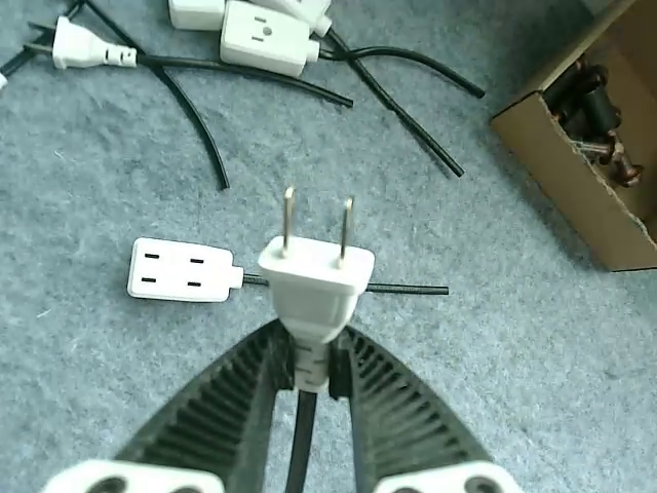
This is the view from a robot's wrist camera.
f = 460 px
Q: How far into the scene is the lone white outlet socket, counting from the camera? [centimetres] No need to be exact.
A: Roughly 23 cm
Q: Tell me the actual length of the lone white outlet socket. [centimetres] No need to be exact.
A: Roughly 6 cm
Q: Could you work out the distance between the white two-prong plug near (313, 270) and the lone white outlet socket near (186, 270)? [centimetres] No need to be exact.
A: Roughly 16 cm
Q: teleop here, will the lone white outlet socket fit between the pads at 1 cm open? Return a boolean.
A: False
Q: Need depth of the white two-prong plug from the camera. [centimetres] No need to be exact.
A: Roughly 10 cm
